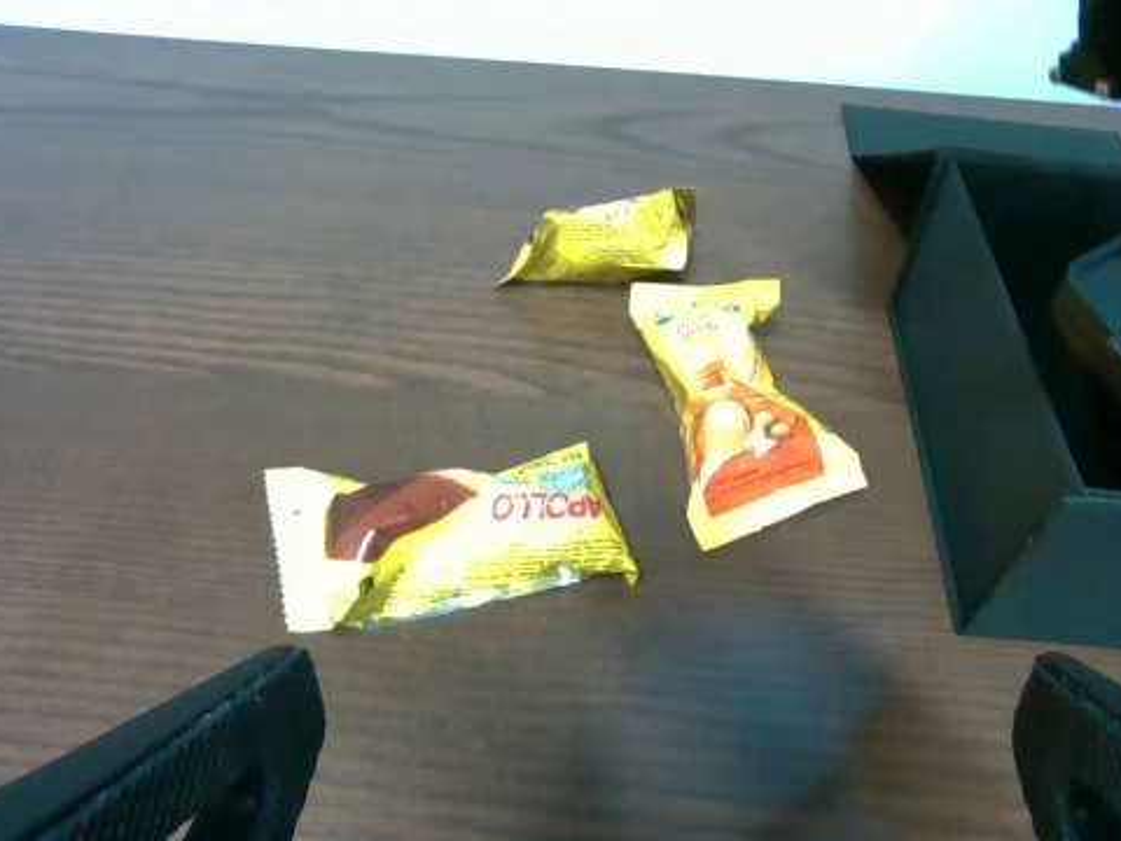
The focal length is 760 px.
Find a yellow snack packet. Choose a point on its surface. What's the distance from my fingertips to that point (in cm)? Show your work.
Where the fingertips would meet: at (655, 690), depth: about 9.5 cm
Yellow snack packet: at (620, 241), depth: about 35.9 cm
Ahead = object depth - fingertip depth = 35.9 - 9.5 = 26.4 cm
Right of the fingertips: about -2.0 cm
Down from the fingertips: about -11.9 cm
Distance = sqrt(ahead^2 + right^2 + down^2) = sqrt(26.4^2 + (-2.0)^2 + (-11.9)^2) = 29.0 cm
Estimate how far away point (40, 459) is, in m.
0.28
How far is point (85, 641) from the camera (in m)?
0.23
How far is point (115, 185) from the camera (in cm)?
41.2
